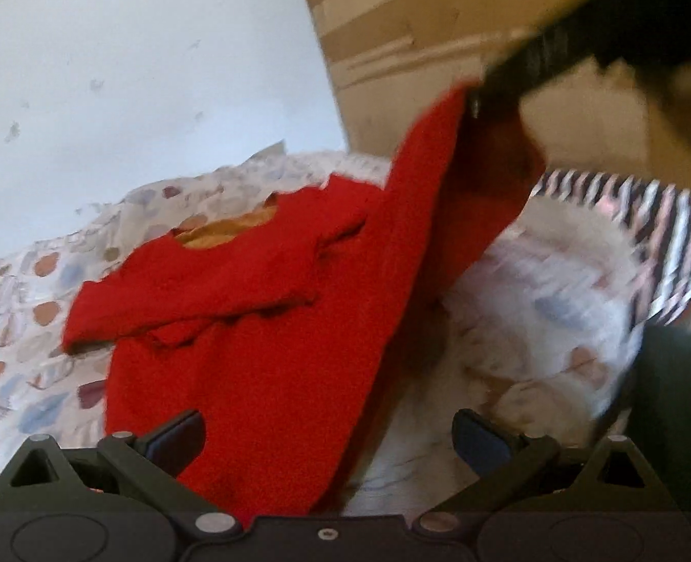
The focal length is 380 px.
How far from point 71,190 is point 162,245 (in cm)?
116.3

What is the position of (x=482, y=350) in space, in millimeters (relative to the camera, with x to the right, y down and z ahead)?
(81, 39, 213)

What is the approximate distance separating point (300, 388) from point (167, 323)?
0.563ft

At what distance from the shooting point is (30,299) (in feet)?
1.65

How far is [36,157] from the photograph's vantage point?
1121 millimetres

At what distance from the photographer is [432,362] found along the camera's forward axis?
21.5cm

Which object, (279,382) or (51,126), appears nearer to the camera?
(279,382)

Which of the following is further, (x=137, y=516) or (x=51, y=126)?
(x=51, y=126)

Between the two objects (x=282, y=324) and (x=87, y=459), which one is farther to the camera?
(x=282, y=324)

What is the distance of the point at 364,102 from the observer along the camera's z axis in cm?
147.5

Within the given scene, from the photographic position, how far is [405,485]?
171 mm

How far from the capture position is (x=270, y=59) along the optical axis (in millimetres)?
1478

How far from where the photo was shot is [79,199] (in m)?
1.27

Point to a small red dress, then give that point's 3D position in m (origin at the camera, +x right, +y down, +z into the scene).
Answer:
(262,346), at (-0.060, 0.047, 0.274)

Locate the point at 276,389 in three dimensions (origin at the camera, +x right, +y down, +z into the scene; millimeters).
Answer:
(-43, 68, 232)

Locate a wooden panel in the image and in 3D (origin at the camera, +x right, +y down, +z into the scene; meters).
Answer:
(426, 43), at (0.261, -0.757, 1.029)

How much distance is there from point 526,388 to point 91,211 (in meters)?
1.63

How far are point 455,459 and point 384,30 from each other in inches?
55.00

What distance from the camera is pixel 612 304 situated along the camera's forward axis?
0.23 metres
